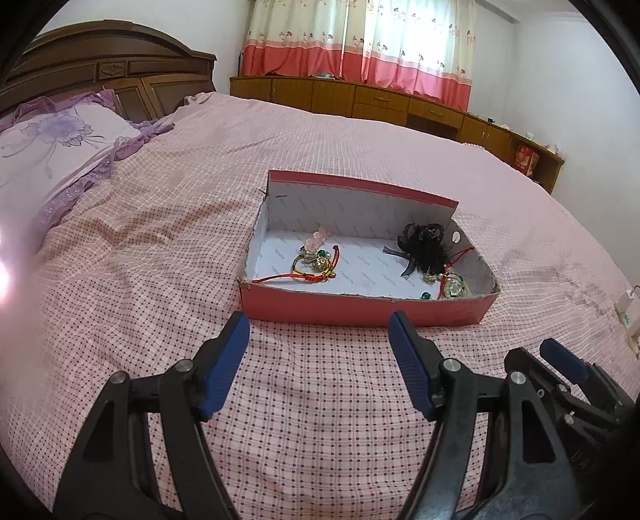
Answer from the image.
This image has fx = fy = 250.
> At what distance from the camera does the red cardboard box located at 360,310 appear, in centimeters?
From where the picture was taken, the red cardboard box located at 360,310 is about 20.1 cm away.
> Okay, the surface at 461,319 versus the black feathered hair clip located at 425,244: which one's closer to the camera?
Of the surface at 461,319 and the black feathered hair clip located at 425,244, the shallower in depth is the surface at 461,319.
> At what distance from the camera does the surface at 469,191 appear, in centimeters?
In this image, the depth of the surface at 469,191 is roughly 54.6 cm.
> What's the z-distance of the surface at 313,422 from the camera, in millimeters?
Looking through the camera, the surface at 313,422 is about 148 mm away.
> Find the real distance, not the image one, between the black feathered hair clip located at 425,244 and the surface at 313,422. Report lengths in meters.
The black feathered hair clip located at 425,244 and the surface at 313,422 sit about 0.250 m from each other.
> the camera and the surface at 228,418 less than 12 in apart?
Yep
